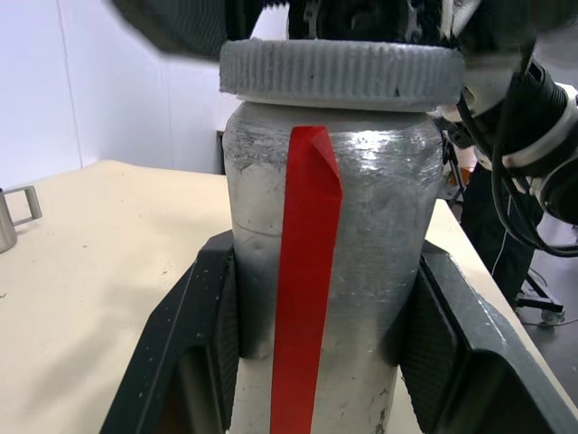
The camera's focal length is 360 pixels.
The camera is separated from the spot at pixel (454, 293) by 6.6 cm.
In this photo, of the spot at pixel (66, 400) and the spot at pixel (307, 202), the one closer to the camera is the spot at pixel (307, 202).
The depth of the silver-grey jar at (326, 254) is 6.3 cm.
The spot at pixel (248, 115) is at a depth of 6.7 cm.
